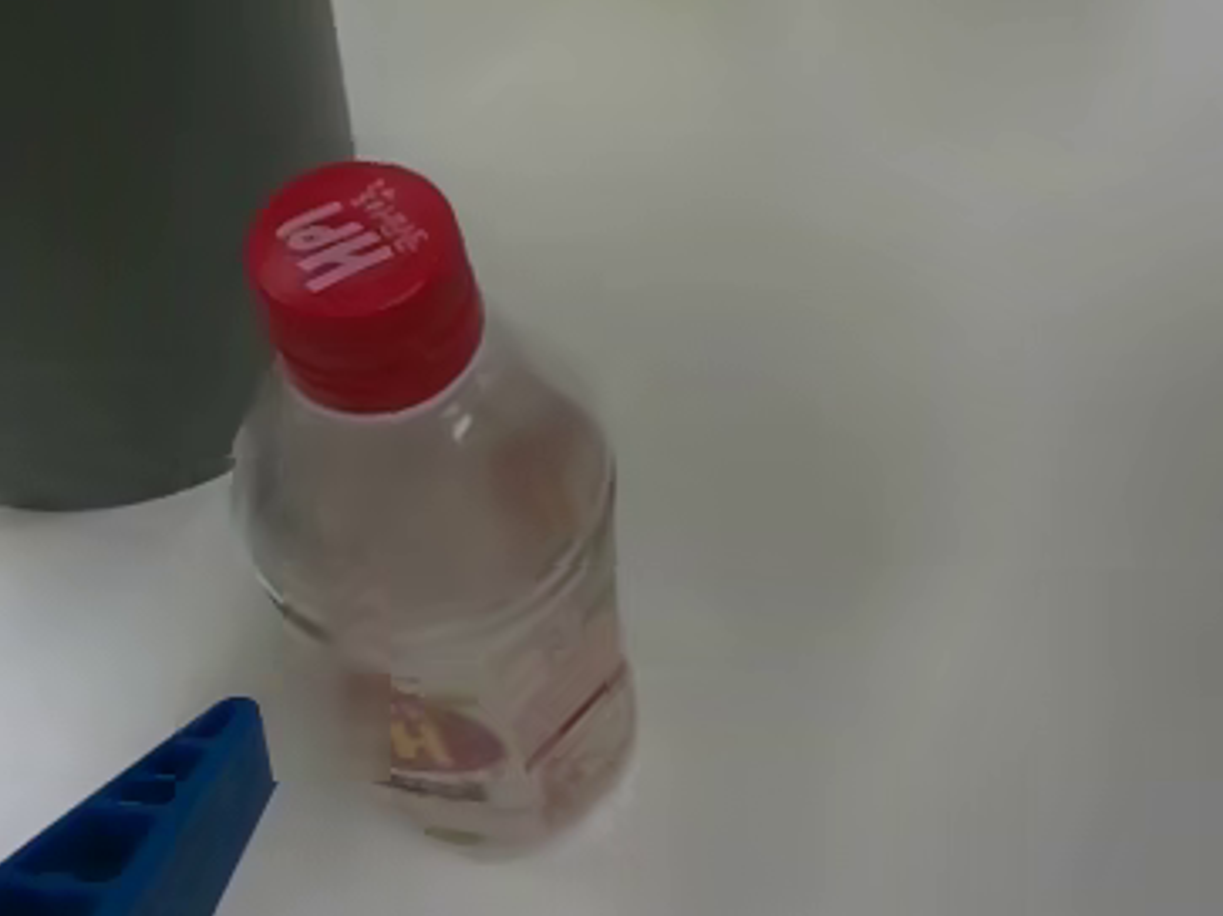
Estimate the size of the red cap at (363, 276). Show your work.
Real size ~ 3.7 cm
Edges: (326, 166), (406, 405)
Size in pixels = sqrt((406 - 326)**2 + (405 - 166)**2) = 252 px
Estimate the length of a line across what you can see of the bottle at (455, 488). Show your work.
Real size ~ 6.1 cm
Edges: (267, 590), (588, 418)
Size in pixels = sqrt((588 - 267)**2 + (590 - 418)**2) = 364 px
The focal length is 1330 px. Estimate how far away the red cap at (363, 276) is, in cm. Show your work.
Depth = focal length * real size / size in pixels = 1330 * 3.7 / 252 = 19.5 cm
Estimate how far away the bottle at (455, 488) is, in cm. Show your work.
Depth = focal length * real size / size in pixels = 1330 * 6.1 / 364 = 22.3 cm
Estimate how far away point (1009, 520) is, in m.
0.408
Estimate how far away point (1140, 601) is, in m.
0.394
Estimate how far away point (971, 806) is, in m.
0.357
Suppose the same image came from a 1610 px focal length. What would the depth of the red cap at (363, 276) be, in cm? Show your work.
Depth = focal length * real size / size in pixels = 1610 * 3.7 / 252 = 23.6 cm
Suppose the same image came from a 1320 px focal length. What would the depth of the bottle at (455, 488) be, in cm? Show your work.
Depth = focal length * real size / size in pixels = 1320 * 6.1 / 364 = 22.1 cm
